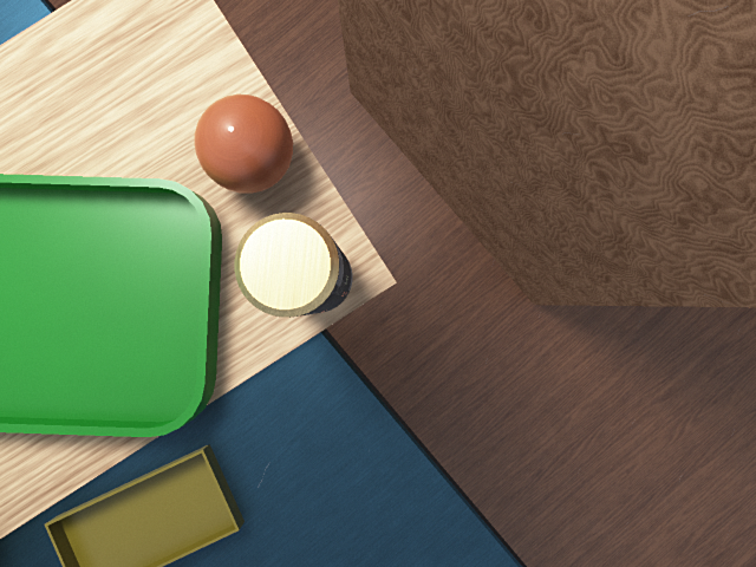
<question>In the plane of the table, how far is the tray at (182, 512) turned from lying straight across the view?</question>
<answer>25 deg</answer>
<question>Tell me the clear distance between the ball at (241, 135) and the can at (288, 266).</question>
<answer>43 mm</answer>
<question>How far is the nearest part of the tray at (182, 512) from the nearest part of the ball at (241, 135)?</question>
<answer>186 mm</answer>
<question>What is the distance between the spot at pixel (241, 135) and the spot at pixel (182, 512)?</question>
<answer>277 mm</answer>
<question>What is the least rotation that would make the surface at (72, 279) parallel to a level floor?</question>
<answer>0 deg</answer>
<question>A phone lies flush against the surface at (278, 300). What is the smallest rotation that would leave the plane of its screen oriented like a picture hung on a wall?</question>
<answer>90 deg</answer>
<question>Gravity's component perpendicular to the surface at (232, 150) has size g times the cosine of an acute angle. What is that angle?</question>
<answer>23 deg</answer>
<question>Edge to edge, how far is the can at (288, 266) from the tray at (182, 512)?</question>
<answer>122 mm</answer>
